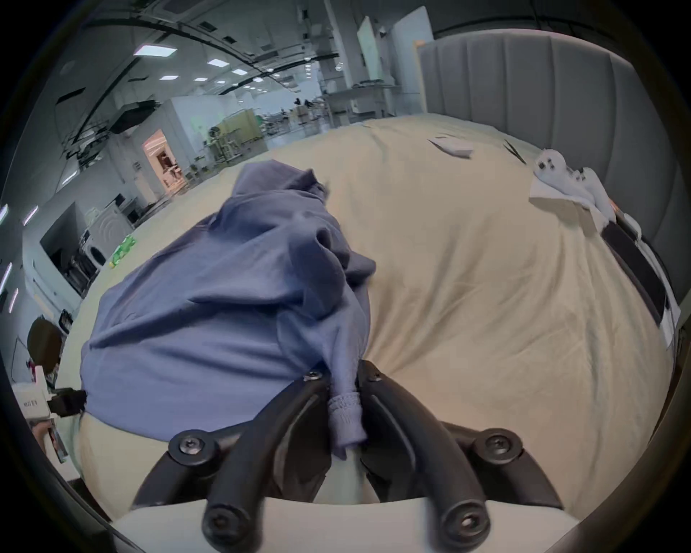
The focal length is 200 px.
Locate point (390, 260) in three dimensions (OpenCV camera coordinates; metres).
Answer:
(0.038, -0.014, 0.168)

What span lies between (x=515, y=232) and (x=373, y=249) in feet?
0.488

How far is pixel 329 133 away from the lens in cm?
63.7

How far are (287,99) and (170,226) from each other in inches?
276.37

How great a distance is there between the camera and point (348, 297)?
0.447 ft

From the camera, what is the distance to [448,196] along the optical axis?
0.698ft

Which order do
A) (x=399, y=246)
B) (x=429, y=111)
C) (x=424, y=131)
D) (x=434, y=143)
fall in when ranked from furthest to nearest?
(x=429, y=111) > (x=424, y=131) > (x=434, y=143) > (x=399, y=246)

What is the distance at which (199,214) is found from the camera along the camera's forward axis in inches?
14.95

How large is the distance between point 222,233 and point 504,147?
0.593m

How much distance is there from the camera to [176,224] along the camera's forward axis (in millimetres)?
407

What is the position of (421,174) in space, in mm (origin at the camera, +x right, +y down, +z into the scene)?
(110, -149, 261)

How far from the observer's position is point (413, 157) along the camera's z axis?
30.9 centimetres

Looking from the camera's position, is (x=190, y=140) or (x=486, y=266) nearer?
(x=486, y=266)

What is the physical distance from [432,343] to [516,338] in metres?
0.062

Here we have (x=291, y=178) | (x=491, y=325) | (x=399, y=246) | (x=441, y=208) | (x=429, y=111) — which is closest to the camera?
(x=491, y=325)

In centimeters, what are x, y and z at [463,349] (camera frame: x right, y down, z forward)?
(7.3, 4.5, 10.8)

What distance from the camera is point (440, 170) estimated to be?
0.262 metres

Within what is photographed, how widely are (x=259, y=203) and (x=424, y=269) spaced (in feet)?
0.635

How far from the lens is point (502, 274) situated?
0.133 m

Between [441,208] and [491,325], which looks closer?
[491,325]

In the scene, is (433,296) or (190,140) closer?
(433,296)

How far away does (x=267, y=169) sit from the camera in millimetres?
271

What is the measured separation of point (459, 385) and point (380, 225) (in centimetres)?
15.8
